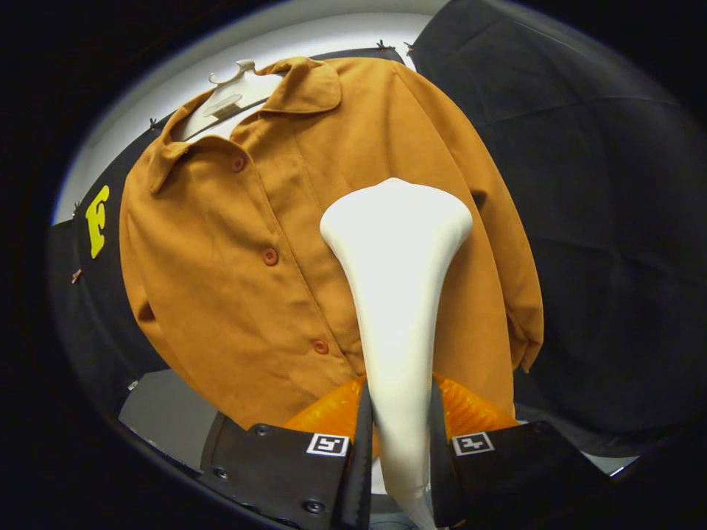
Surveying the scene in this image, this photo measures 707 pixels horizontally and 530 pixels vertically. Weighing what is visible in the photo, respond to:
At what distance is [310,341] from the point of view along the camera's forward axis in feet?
0.625

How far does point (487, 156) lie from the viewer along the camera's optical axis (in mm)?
150

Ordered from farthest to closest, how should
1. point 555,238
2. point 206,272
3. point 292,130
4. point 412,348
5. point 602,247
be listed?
point 555,238, point 602,247, point 206,272, point 292,130, point 412,348

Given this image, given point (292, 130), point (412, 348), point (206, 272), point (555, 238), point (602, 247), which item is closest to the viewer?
point (412, 348)

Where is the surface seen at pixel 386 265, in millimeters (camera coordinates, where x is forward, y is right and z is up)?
(123, 17, 0)

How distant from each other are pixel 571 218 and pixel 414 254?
53.0cm

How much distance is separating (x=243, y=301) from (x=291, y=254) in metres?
0.066

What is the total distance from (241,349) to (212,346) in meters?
0.035

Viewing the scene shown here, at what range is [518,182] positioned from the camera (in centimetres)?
48.8

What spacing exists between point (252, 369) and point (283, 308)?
0.087 metres

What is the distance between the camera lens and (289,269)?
7.15 inches

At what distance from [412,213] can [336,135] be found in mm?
102

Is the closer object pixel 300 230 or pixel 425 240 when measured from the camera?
pixel 425 240

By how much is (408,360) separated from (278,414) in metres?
0.194

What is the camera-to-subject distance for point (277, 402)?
201 millimetres

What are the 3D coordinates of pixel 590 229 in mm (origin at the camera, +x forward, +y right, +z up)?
(329, 505, 102)

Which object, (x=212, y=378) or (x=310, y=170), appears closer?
(x=310, y=170)

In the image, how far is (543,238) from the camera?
1.536 ft

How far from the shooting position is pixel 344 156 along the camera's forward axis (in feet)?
0.542

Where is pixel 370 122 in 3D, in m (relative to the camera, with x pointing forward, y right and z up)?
(0.158, 0.007, 0.128)

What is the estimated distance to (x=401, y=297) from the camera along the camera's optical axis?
11.7 centimetres

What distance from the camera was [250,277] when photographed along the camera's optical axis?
0.612 ft

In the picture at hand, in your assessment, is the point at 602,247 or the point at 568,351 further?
the point at 568,351
